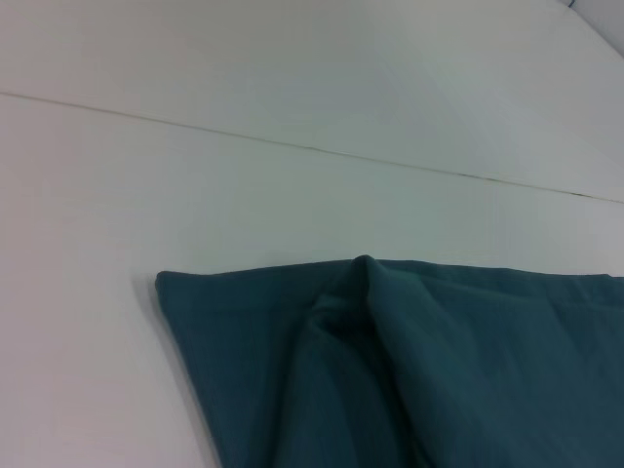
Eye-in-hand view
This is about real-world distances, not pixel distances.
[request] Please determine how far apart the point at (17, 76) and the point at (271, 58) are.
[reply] 20.5cm
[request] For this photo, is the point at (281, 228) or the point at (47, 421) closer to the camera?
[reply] the point at (47, 421)
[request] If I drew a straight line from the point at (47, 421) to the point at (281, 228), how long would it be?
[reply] 16.5cm
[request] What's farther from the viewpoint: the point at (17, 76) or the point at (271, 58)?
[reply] the point at (271, 58)
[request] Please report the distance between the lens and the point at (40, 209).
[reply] 28.1cm
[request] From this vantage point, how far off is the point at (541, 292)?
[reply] 40.8cm
